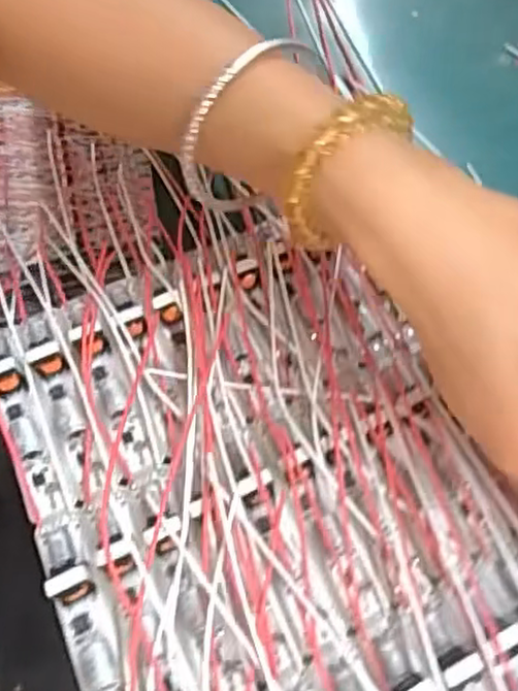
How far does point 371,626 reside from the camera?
215 millimetres

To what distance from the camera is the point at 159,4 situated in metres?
0.231

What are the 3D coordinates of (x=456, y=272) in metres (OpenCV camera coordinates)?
(0.052, -0.020, 0.171)

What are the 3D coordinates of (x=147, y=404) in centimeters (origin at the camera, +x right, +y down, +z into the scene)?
(-3.7, 1.9, 25.0)

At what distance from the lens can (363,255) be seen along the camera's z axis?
0.602ft

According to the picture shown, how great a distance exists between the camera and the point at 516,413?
17.7cm

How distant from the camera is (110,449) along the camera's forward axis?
0.247 m

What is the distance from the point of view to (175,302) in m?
0.258

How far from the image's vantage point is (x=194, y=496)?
0.226 metres

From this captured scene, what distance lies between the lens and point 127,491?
241mm

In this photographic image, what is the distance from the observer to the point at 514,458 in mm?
187
